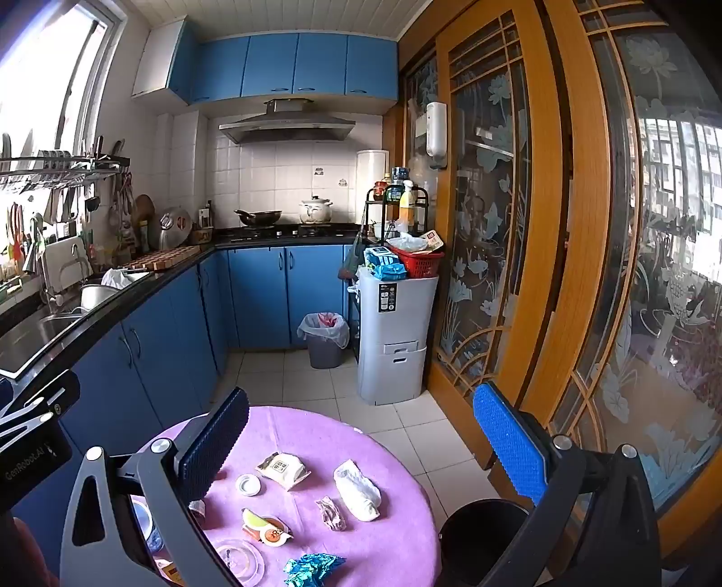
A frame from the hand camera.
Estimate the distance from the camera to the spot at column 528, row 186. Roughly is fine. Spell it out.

Seventy centimetres.

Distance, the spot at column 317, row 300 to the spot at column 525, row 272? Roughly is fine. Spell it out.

One hundred thirty centimetres.

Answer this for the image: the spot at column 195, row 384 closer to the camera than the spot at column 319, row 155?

Yes.

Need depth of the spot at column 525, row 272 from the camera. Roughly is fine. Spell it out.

Seventy-five centimetres.

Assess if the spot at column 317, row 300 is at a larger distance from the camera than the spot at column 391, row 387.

Yes.

